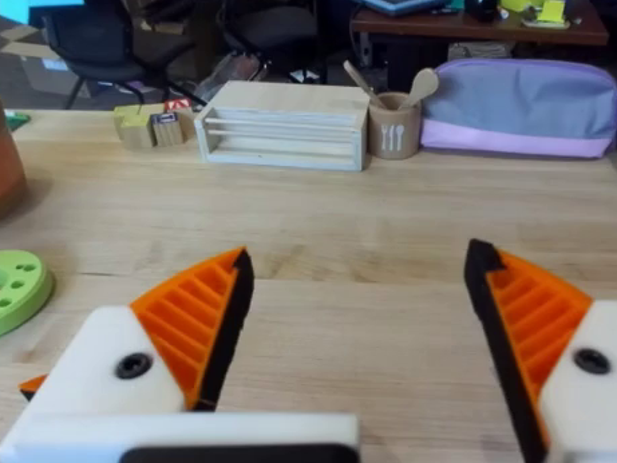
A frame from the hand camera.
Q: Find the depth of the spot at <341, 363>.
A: 0.347 m
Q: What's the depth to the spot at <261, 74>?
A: 2.584 m
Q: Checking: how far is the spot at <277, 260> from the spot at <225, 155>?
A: 0.187 m
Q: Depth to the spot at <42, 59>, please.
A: 2.974 m
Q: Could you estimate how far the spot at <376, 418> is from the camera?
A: 0.313 m
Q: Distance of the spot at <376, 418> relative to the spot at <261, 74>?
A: 2.476 m
